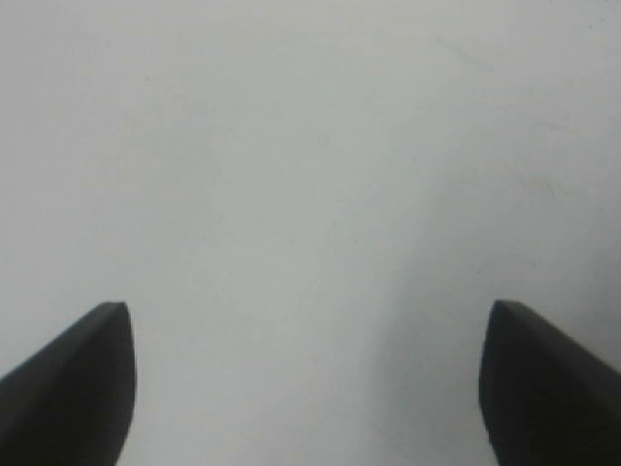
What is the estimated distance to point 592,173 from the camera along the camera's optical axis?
0.245 m

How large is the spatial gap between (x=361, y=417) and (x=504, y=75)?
14.8cm

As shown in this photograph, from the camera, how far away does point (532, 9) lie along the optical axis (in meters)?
0.260

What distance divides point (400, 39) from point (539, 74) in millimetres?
59

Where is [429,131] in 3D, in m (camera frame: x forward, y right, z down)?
(0.261, 0.049, -0.042)

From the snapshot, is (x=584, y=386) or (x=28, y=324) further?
(x=28, y=324)

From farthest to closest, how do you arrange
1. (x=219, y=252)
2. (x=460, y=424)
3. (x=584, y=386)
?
(x=219, y=252)
(x=460, y=424)
(x=584, y=386)

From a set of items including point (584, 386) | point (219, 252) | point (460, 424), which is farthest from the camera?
point (219, 252)

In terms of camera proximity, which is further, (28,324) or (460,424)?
(28,324)

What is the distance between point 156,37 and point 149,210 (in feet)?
0.276

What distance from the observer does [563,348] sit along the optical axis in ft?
0.341

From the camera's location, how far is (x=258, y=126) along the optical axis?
0.277 meters

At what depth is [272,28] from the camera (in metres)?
0.283

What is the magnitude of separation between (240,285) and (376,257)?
0.058 meters

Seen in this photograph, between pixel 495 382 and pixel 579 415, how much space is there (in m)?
0.027

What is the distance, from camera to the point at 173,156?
11.15 inches

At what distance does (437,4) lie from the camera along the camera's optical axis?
26.9 cm

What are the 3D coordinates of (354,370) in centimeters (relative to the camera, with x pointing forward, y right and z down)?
(25.2, 1.7, 5.3)

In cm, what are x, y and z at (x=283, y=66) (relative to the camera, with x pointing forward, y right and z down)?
(27.9, -1.2, -7.5)

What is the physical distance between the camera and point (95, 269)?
282mm

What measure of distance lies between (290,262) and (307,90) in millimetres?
76

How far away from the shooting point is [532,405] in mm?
100

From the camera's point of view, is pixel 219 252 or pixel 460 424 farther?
pixel 219 252
